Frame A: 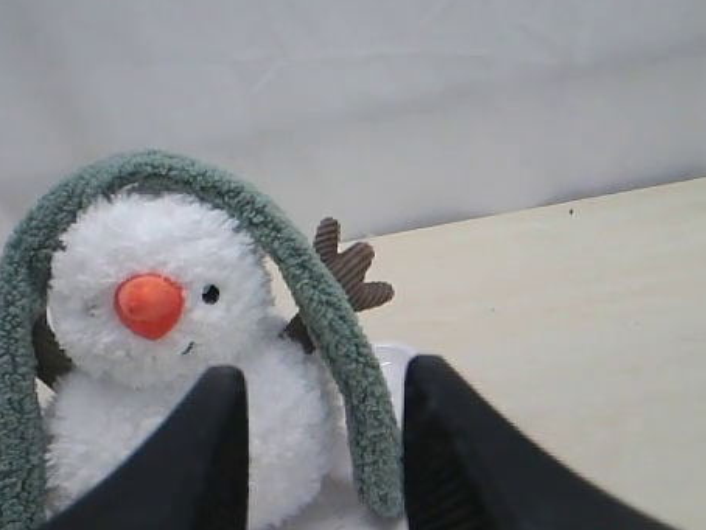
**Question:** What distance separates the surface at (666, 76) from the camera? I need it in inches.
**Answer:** 26.1 inches

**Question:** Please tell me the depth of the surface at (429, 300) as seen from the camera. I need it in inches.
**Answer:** 23.3 inches

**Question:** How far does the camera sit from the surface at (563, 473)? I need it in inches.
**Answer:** 3.3 inches

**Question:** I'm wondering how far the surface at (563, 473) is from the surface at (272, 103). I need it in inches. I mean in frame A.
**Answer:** 23.8 inches

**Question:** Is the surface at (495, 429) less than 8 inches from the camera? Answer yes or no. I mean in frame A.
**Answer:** yes

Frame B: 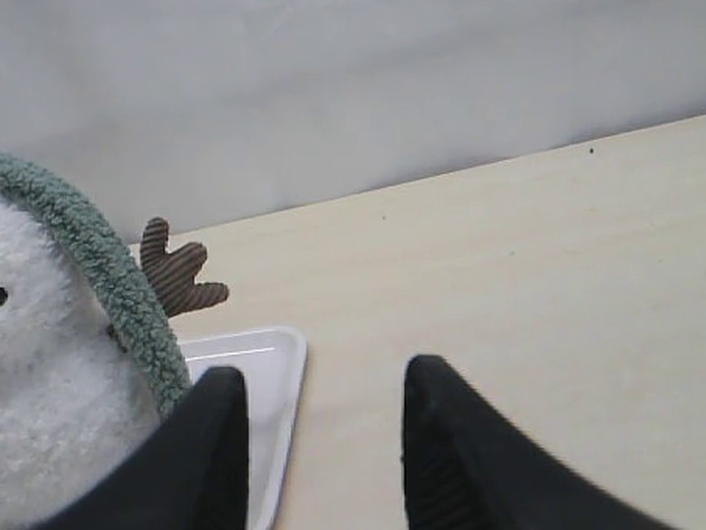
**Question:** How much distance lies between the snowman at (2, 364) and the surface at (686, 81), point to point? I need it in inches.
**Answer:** 23.1 inches

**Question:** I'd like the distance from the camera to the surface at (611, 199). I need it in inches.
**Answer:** 23.3 inches

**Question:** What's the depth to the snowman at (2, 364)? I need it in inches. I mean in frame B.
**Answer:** 13.5 inches

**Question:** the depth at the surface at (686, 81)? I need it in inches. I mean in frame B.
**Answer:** 26.5 inches

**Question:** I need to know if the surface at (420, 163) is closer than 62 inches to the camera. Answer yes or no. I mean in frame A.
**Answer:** yes

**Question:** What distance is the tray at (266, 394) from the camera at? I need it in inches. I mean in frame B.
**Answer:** 18.8 inches

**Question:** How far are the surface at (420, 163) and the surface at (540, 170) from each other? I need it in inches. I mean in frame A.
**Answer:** 4.2 inches

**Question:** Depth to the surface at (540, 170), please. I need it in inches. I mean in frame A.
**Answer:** 27.5 inches

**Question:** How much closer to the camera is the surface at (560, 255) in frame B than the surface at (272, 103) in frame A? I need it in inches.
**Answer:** 4.7 inches

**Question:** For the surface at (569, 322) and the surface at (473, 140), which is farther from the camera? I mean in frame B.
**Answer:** the surface at (473, 140)

